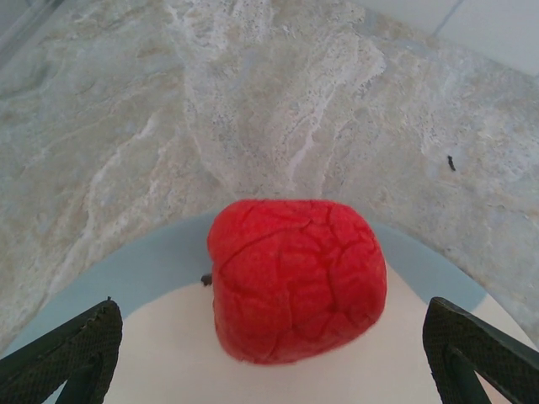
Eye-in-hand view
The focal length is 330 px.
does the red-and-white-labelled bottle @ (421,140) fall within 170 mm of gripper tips This photo doesn't show any red-and-white-labelled bottle.
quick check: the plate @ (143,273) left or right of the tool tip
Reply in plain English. It's left for the plate @ (143,273).
